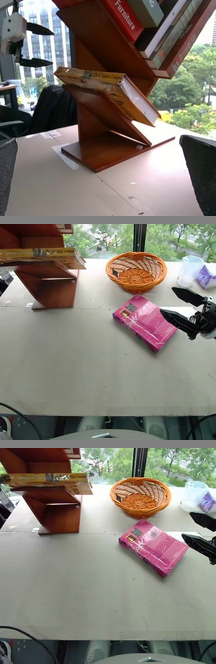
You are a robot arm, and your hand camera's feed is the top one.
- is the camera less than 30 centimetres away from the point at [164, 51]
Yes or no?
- no
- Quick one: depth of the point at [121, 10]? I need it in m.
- 0.427 metres from the camera.
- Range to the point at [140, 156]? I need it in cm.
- Approximately 55.4 centimetres.
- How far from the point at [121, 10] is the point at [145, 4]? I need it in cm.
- Close to 4.2 centimetres.
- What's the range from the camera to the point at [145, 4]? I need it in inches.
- The point at [145, 4] sits about 16.6 inches away.
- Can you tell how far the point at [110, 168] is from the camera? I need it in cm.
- The point at [110, 168] sits about 49.7 centimetres away.
